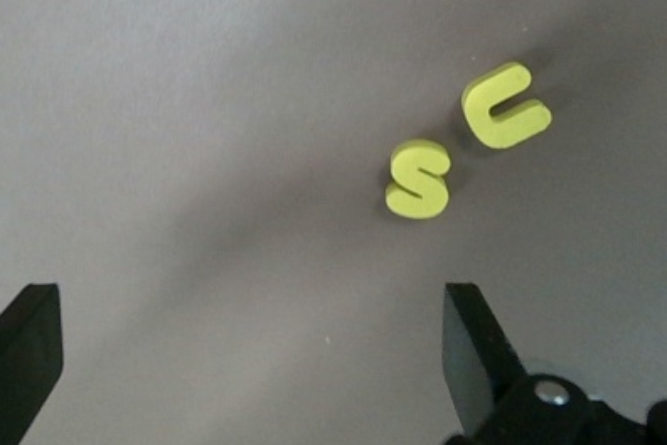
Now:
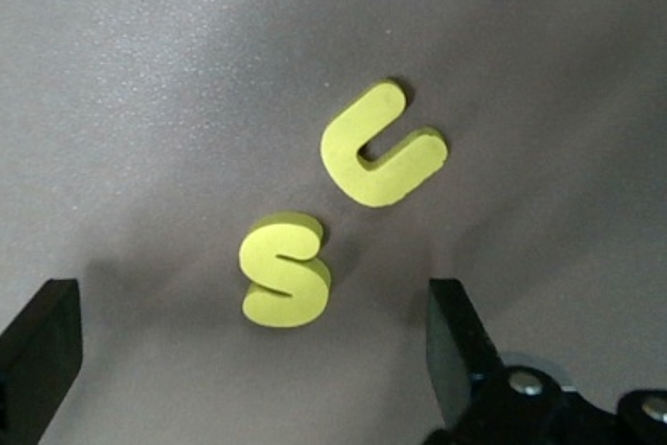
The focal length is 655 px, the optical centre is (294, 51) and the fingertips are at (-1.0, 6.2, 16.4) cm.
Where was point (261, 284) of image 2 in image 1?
[403, 186]
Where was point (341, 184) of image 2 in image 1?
[473, 127]
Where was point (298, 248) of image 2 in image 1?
[435, 166]
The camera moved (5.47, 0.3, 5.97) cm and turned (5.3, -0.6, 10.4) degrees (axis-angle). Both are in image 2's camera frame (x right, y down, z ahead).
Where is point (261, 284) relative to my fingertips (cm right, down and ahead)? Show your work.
Match in image 1: (403, 186)
Lens distortion: small
With the camera's turn undone = (403, 186) rotated by (-5.3, 0.6, -10.4) degrees = (441, 227)
Parallax in x = 441 - 261 = 180 px
Pixels from centre = 441 - 294 = 147 px
Depth = (focal length * move right - pixels from centre * move ahead) / parallax = (655 * 5.47 - 147 * 5.97) / 180 = (3582.85 - 877.59) / 180 = 2705.26 / 180 = 15.0 cm
Right of the camera = (x - centre x) * depth / focal length = (261 - 294) * 15.0 / 655 = -0.8 cm
Down from the camera = (y - centre y) * depth / focal length = (284 - 51) * 15.0 / 655 = 5.3 cm
Offset = (right, down, depth) - fingertips = (-0.8, 5.3, 15.0) - (-1.0, 6.2, 16.4) = (0.2, -0.9, -1.4) cm
Would the fingertips close on that exact spot? yes
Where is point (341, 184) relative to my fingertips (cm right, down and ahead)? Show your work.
Match in image 1: (473, 127)
Lens distortion: small
With the camera's turn undone = (473, 127) rotated by (-5.3, 0.6, -10.4) degrees = (499, 154)
Parallax in x = 499 - 341 = 158 px
Pixels from centre = 499 - 294 = 205 px
Depth = (focal length * move right - pixels from centre * move ahead) / parallax = (655 * 5.47 - 205 * 5.97) / 158 = (3582.85 - 1223.85) / 158 = 2359 / 158 = 14.9 cm
Right of the camera = (x - centre x) * depth / focal length = (341 - 294) * 14.9 / 655 = 1.1 cm
Down from the camera = (y - centre y) * depth / focal length = (184 - 51) * 14.9 / 655 = 3.0 cm
Offset = (right, down, depth) - fingertips = (1.1, 3.0, 14.9) - (-1.0, 6.2, 16.4) = (2.1, -3.2, -1.5) cm
Would the fingertips close on that exact spot? no
